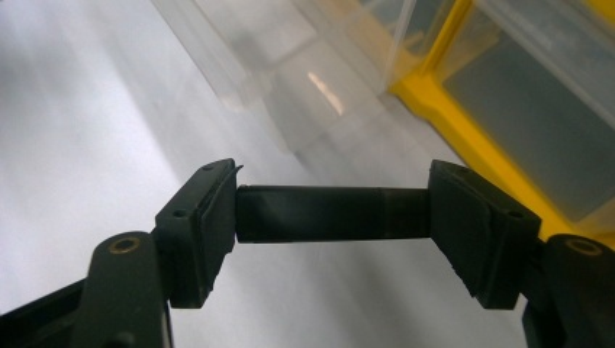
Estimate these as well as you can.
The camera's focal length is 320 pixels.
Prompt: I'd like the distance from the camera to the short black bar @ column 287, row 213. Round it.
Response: 0.09 meters

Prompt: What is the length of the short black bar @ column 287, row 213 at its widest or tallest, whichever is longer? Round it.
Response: 0.06 meters

